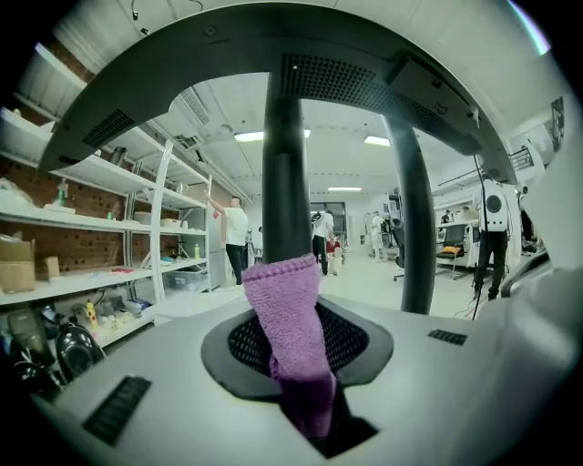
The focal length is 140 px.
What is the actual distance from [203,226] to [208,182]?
746 millimetres

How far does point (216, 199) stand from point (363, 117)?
399.3cm

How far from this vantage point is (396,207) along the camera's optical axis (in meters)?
5.30

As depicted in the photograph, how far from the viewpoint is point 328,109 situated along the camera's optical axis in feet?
5.91

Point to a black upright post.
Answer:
(285,172)

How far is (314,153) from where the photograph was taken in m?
3.17

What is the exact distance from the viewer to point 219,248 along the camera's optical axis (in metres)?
2.58

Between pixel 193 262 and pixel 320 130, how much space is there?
314.6 centimetres

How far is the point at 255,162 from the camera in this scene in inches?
137.37

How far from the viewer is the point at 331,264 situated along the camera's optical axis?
326.9cm

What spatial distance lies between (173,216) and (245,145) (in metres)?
2.06

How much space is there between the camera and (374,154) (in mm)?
3029

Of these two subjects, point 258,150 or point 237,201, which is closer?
point 237,201

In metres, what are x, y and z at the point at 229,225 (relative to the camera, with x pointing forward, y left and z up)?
(2.435, 1.209, 0.090)

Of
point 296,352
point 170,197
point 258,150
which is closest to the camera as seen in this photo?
point 296,352

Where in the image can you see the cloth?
(289, 320)

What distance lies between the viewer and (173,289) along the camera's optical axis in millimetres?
1430

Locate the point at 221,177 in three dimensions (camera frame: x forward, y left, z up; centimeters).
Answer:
(333.1, 193.3, 140.1)

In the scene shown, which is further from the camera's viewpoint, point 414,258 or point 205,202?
point 205,202
